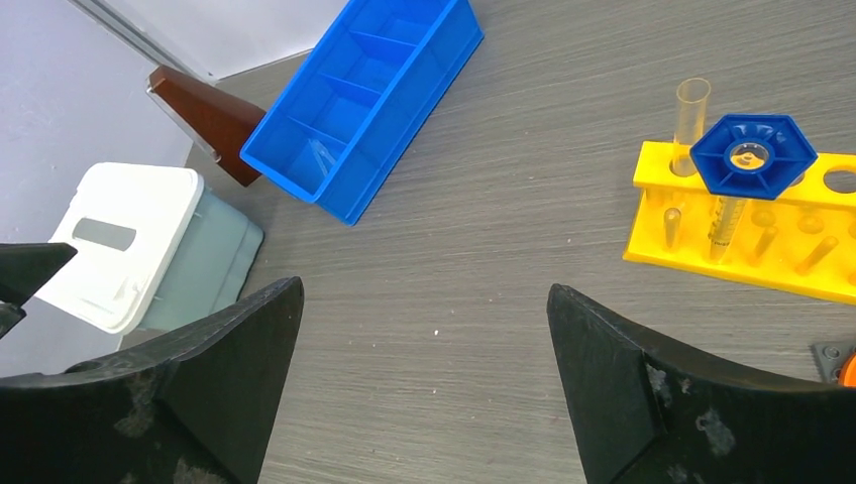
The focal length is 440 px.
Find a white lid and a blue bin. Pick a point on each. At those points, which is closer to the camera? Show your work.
White lid: pixel (123, 226), depth ~ 56.8 cm
Blue bin: pixel (328, 141), depth ~ 62.5 cm
Depths: 56.8 < 62.5
Closer: white lid
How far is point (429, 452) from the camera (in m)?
0.438
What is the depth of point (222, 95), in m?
0.658
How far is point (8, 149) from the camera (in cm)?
67.8
